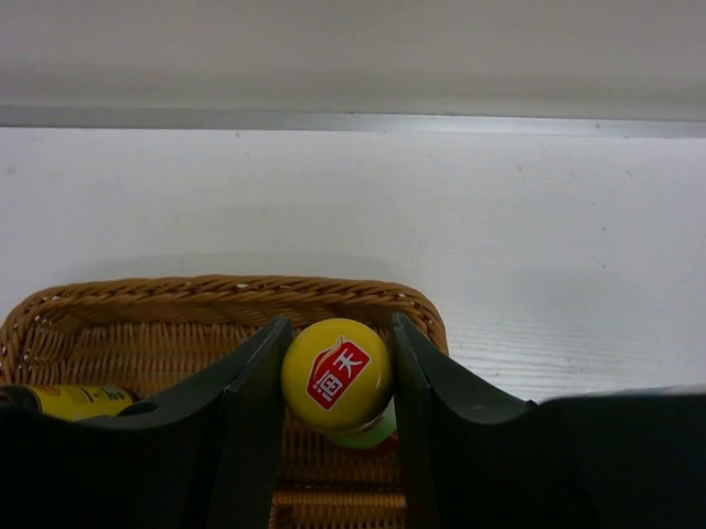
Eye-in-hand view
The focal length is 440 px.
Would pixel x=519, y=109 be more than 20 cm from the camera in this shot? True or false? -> True.
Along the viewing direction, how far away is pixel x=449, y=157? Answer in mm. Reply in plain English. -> The camera is separated from pixel x=449, y=157 by 376 mm.
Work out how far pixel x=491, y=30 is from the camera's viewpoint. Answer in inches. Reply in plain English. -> Pixel x=491, y=30 has a depth from the camera of 12.4 in.
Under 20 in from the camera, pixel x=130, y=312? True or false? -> True.
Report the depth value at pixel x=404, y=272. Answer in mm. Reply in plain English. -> In this image, the depth of pixel x=404, y=272 is roughly 345 mm.
